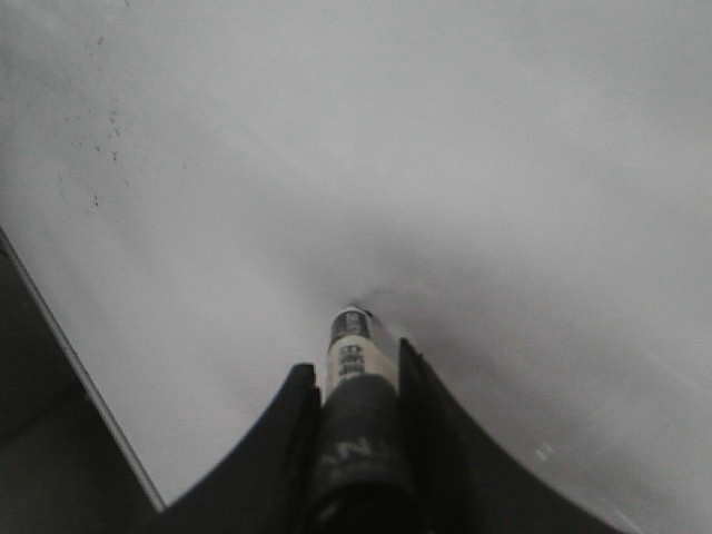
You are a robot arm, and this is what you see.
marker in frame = Yes
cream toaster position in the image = Not in view
